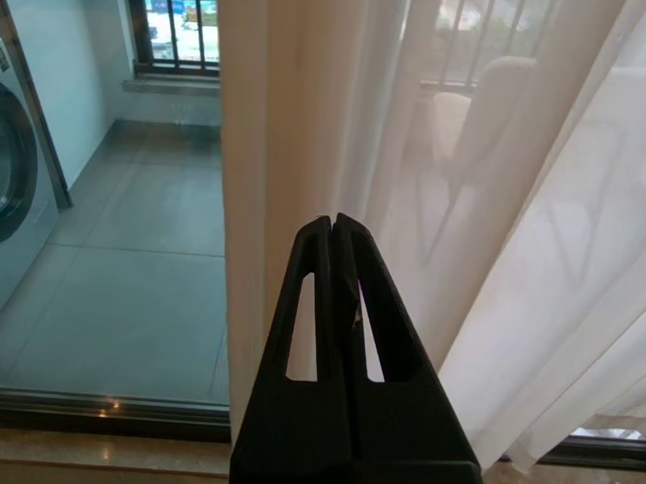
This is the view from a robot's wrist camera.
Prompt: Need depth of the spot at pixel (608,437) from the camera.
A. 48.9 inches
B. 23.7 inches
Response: A

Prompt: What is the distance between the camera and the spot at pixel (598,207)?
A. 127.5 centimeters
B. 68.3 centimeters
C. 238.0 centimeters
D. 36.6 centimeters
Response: B

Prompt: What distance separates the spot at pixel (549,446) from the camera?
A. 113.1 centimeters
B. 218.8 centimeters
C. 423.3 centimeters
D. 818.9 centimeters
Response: A

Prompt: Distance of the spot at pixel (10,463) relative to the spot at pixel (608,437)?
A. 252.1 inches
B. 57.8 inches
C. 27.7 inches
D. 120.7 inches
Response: B

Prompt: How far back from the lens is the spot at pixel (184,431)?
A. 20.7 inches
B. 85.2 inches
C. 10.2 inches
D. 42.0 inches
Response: D

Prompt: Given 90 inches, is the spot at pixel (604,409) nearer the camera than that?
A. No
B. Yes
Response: B

